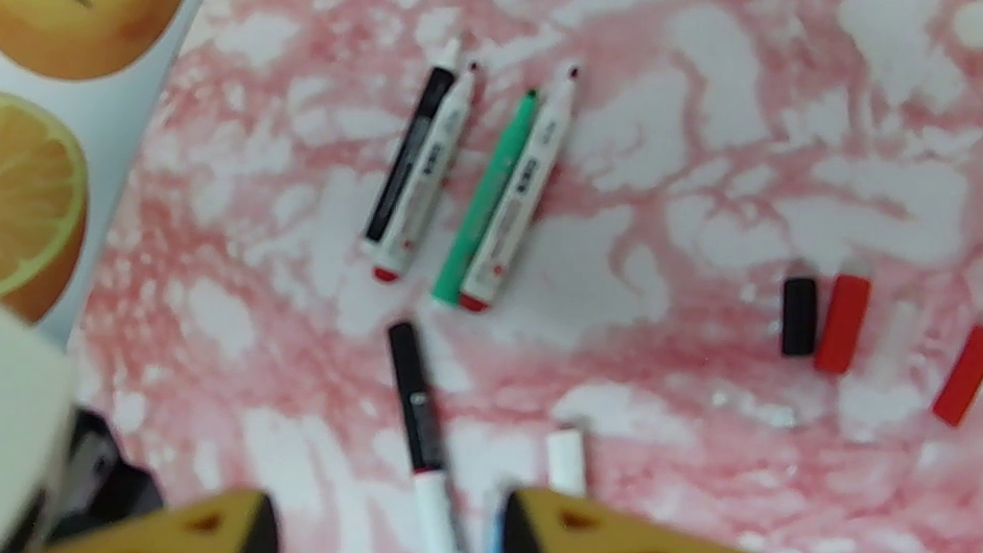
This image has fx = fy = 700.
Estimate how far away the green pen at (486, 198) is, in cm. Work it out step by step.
Physical span ~ 11.6 cm
Edge pixels: (443, 301), (532, 89)
Span in pixels = sqrt((532 - 443)**2 + (301 - 89)**2) = 230 px
Distance = focal length * physical span / span in pixels = 700 * 11.6 / 230 = 35.3 cm
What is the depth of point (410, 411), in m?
0.330
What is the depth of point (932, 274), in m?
0.207
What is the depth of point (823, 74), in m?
0.262
